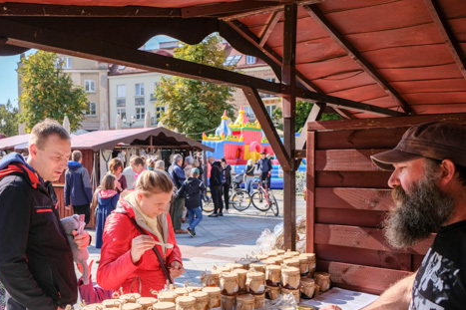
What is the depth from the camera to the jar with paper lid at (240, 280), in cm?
250.6
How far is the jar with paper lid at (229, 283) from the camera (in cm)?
243.6
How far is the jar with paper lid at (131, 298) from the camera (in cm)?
205.5
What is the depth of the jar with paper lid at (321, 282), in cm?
301.8
